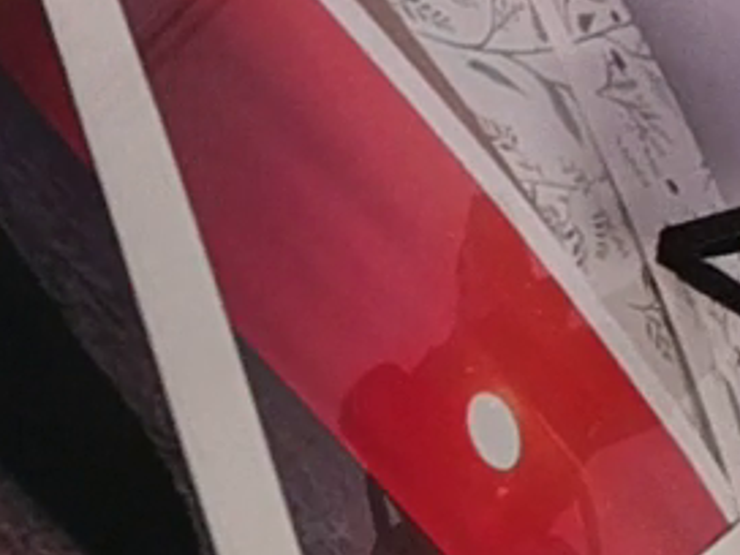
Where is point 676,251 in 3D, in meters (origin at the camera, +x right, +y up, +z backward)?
(0.124, 0.013, -0.364)

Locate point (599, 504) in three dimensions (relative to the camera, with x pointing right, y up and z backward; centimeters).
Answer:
(8.7, -8.0, -33.0)

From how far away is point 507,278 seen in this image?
33.5cm

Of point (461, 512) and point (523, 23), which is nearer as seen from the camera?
point (461, 512)

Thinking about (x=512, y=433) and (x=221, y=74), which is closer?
(x=221, y=74)

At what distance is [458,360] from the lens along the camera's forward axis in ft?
0.983

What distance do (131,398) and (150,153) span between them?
70 millimetres

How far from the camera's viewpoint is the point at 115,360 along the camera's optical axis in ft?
0.689

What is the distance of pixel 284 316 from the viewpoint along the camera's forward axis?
0.254 metres

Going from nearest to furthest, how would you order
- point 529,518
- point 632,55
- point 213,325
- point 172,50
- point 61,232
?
point 61,232 < point 213,325 < point 172,50 < point 529,518 < point 632,55

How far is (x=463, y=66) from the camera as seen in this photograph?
37.9 cm

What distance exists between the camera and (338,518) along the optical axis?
242mm

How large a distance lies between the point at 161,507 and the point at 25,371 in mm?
44

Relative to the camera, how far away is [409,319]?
0.948 feet

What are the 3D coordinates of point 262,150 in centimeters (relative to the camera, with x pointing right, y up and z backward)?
(-3.1, 3.7, -27.2)

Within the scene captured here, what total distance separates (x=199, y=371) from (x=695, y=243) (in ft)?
0.730

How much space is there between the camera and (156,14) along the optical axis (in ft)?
0.870

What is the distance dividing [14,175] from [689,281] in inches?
10.39

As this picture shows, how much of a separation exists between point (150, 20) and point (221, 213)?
0.210 feet

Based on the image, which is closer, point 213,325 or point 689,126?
point 213,325

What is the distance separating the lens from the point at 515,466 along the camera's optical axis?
0.302 meters

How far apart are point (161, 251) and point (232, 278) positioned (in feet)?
0.072

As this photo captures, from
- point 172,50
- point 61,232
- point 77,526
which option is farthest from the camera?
point 172,50
